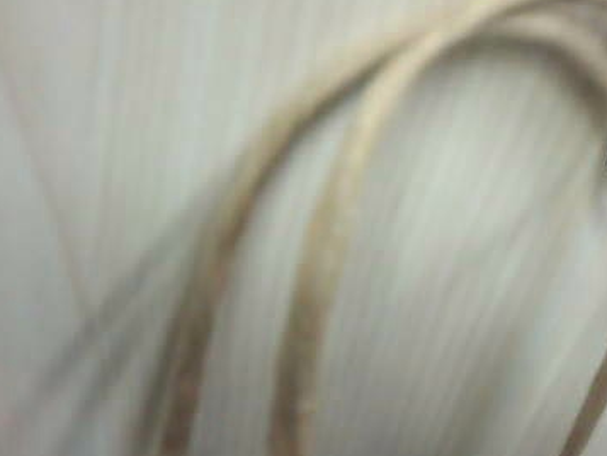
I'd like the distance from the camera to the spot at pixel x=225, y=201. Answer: 82 mm
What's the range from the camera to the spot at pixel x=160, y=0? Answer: 67 mm
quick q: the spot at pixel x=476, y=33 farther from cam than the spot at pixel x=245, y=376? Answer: no
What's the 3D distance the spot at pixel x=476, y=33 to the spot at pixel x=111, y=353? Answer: 53 mm
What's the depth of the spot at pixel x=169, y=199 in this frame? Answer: 80 mm
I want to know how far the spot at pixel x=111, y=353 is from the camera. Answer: 90 mm
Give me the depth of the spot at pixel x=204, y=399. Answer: 99 mm
